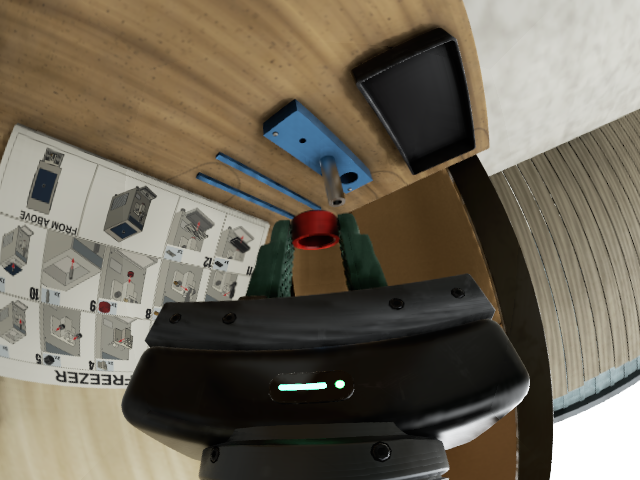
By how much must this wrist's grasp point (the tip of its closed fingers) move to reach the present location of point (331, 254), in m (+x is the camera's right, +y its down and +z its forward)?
(0.035, 0.046, 0.527)

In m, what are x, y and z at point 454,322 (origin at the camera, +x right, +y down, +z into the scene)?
(0.037, 0.023, 0.061)

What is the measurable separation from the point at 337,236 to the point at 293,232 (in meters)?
0.027

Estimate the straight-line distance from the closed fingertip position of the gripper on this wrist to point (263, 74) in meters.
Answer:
0.146

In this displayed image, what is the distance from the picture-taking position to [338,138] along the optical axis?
0.274 metres

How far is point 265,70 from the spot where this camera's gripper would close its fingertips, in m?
0.147

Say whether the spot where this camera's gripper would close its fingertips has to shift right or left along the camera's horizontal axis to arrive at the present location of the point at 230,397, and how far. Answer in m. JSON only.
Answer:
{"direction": "left", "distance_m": 0.017}

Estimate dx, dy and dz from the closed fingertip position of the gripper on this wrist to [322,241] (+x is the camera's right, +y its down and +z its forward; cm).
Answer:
(0.5, 0.8, 0.6)

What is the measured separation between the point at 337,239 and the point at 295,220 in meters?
0.029

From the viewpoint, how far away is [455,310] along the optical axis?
0.064m

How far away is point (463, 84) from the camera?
0.187 metres

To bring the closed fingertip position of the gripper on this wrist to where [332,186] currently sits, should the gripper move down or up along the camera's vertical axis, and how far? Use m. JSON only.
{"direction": "up", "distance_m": 0.048}

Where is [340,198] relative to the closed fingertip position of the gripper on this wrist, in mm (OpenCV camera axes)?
(24, -35, 87)

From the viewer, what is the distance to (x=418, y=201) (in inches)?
22.63

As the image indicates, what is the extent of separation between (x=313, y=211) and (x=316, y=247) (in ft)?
0.099

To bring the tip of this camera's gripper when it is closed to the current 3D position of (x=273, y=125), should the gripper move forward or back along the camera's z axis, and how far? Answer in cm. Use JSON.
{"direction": "forward", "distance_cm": 5.8}

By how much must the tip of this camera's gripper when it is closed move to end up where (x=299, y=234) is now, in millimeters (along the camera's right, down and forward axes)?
(-9, 3, -16)

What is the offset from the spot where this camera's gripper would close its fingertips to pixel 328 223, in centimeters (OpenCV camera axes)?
(0.8, -0.3, -1.5)

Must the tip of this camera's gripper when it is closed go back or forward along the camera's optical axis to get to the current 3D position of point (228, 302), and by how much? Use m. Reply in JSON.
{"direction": "back", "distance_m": 0.086}

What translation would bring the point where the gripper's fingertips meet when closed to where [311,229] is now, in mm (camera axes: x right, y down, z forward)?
(-2, 0, -18)
